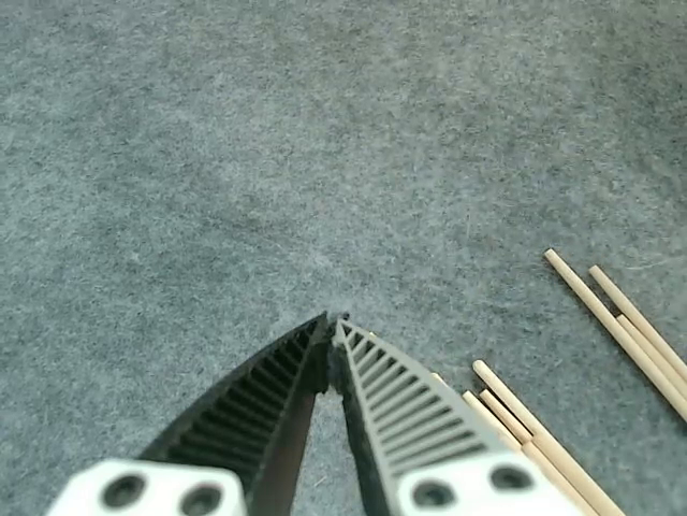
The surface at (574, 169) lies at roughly 24.5 centimeters from the camera.
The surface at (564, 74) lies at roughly 26.7 centimeters from the camera.
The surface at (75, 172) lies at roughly 24.8 centimeters from the camera.
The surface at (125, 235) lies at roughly 23.4 centimeters from the camera.
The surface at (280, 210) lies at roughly 23.8 centimeters from the camera.
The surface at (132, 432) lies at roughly 20.2 centimeters from the camera.
